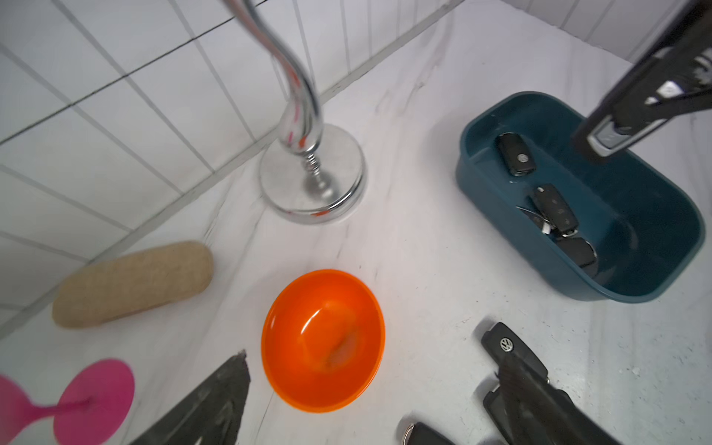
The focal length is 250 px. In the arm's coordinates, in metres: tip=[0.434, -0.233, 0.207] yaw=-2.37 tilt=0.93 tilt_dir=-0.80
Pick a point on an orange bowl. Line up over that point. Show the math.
Orange bowl: pixel (325, 326)
Where the gripper would land: (367, 358)
Gap right in the picture ≈ -0.046 m
Gap up in the picture ≈ 0.028 m
Picture right, in the arm's axes = (cos(yaw), sin(yaw)) = (cos(-2.37), sin(-2.37)) = (-0.717, -0.697)
Picture up, in the arm's axes = (-sin(yaw), cos(yaw)) = (0.697, -0.717)
Move = gap right × picture right + gap up × picture up = -0.046 × (-0.717, -0.697) + 0.028 × (0.697, -0.717) = (0.052, 0.012) m
Goal = tip + move = (0.434, -0.233) + (0.052, 0.012) = (0.486, -0.221) m
Length of the move = √(0.052² + 0.012²) = 0.053 m
Lined up to begin with (within 0.02 m)? 0.053 ≥ 0.02, so no
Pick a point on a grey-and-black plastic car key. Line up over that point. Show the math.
Grey-and-black plastic car key: pixel (500, 340)
Where the gripper would land: (367, 358)
Gap right in the picture ≈ 0.135 m
Gap up in the picture ≈ 0.014 m
Picture right, in the arm's axes = (cos(yaw), sin(yaw)) = (cos(-2.37), sin(-2.37)) = (-0.717, -0.697)
Picture up, in the arm's axes = (-sin(yaw), cos(yaw)) = (0.697, -0.717)
Move = gap right × picture right + gap up × picture up = 0.135 × (-0.717, -0.697) + 0.014 × (0.697, -0.717) = (-0.087, -0.104) m
Goal = tip + move = (0.434, -0.233) + (-0.087, -0.104) = (0.347, -0.337) m
Length of the move = √((-0.087)² + (-0.104)²) = 0.136 m
Lined up to begin with (within 0.02 m)? 0.136 ≥ 0.02, so no
